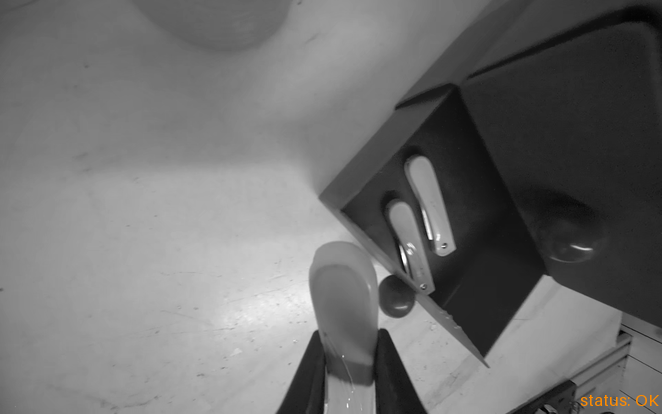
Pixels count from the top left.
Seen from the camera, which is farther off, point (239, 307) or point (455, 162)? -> Point (455, 162).
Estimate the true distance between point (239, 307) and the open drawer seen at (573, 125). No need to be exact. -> 9 in.
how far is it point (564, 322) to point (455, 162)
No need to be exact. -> 14 in.
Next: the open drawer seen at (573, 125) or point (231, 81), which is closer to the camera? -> The open drawer seen at (573, 125).
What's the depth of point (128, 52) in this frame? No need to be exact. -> 5 in.
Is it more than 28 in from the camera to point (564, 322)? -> Nope.
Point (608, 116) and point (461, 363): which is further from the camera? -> Point (461, 363).
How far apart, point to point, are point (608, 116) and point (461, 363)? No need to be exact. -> 12 in.
